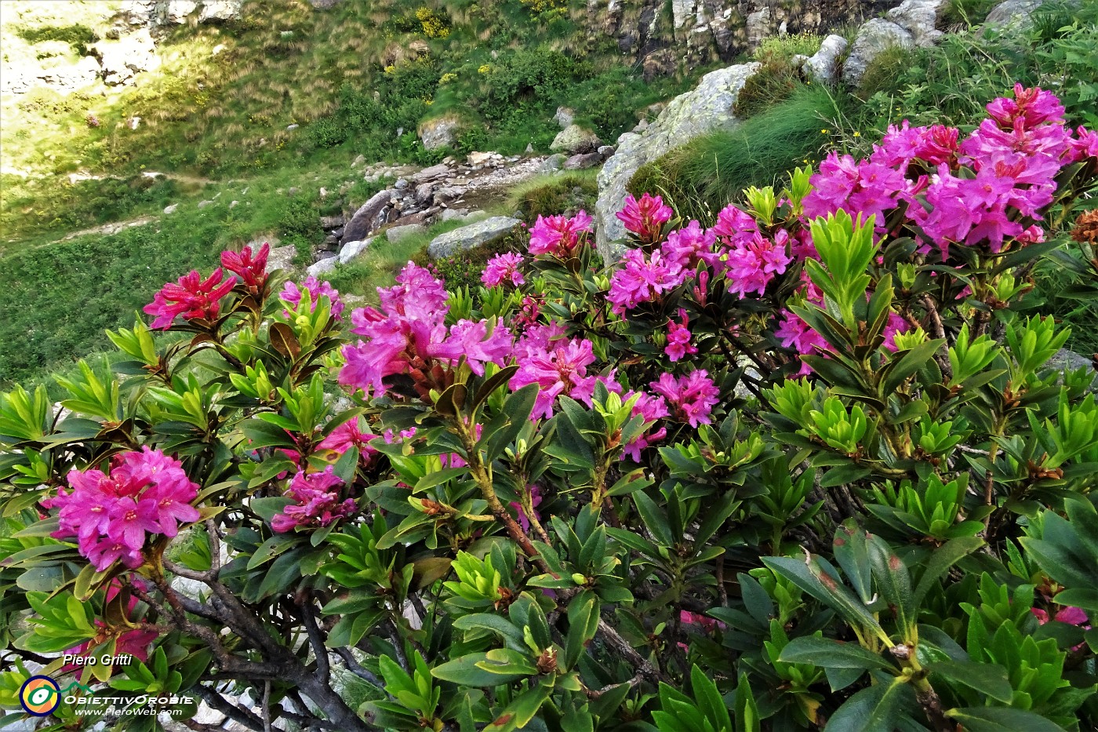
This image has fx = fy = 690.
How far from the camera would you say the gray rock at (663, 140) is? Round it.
2.5 m
